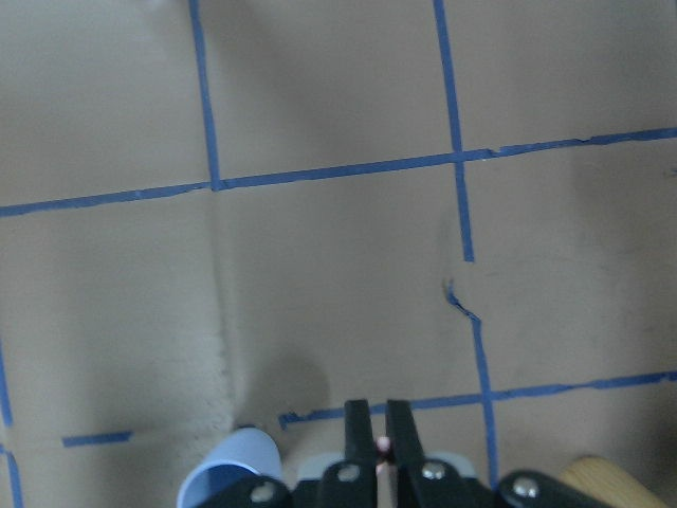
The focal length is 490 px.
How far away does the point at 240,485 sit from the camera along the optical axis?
10.6 centimetres

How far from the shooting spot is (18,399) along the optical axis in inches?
19.44

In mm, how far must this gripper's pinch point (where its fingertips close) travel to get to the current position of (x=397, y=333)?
328

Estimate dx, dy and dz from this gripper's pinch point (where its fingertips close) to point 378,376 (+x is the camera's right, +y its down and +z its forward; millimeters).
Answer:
(22, 65, 325)

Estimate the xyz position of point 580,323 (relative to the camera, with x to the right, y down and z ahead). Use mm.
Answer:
(231, 71, 480)

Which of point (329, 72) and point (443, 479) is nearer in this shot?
point (443, 479)

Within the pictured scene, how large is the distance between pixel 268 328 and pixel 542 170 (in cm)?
31.1

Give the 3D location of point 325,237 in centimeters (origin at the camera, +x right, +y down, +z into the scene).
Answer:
(-1.9, -1.3, 48.4)

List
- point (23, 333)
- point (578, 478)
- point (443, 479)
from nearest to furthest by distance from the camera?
1. point (443, 479)
2. point (578, 478)
3. point (23, 333)

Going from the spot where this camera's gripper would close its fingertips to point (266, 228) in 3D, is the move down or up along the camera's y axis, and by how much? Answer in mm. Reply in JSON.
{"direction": "up", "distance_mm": 82}

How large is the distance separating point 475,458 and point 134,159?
45.1 centimetres

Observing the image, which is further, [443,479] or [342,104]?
[342,104]

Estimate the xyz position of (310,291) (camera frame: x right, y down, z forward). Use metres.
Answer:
(-0.034, 0.041, 0.485)

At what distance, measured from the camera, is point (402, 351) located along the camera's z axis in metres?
0.484

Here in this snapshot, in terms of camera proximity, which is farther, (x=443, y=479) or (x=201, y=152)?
(x=201, y=152)

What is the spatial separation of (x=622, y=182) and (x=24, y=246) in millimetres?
597

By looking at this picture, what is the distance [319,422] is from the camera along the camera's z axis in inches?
19.19

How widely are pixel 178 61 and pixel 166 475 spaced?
0.414 m

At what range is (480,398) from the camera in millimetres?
484

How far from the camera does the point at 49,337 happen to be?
492mm

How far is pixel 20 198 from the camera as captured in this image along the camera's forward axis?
48.9 centimetres

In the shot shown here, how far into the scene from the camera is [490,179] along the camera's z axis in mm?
479

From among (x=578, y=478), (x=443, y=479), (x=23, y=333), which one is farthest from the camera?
(x=23, y=333)

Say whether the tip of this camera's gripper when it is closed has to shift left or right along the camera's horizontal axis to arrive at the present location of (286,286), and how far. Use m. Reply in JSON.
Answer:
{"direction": "left", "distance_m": 0.069}

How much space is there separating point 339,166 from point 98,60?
0.262 m

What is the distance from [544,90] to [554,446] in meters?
0.350

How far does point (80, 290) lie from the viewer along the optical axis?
0.490 meters
